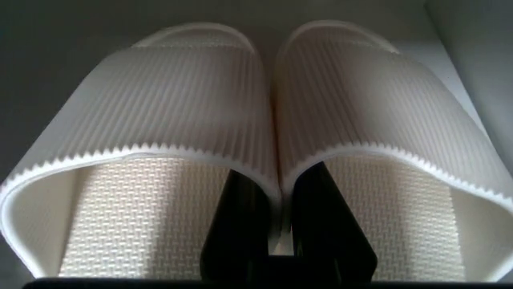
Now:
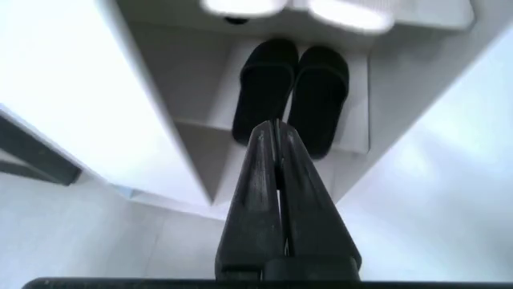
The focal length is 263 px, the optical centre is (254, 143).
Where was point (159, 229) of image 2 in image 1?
out of view
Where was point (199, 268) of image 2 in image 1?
out of view
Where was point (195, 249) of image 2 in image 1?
out of view
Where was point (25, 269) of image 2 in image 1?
out of view
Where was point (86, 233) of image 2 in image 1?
out of view
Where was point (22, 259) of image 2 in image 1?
out of view
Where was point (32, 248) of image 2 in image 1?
out of view
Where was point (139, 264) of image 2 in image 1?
out of view
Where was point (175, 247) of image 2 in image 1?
out of view
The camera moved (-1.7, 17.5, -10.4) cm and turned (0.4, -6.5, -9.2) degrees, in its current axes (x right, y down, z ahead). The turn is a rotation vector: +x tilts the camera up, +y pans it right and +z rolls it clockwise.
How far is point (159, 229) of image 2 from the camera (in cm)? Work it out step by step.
Match in image 1: out of view, so can't triangulate
Depth ≈ 73.5 cm
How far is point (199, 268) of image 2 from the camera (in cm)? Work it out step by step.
Match in image 1: out of view, so can't triangulate
Depth ≈ 69.1 cm
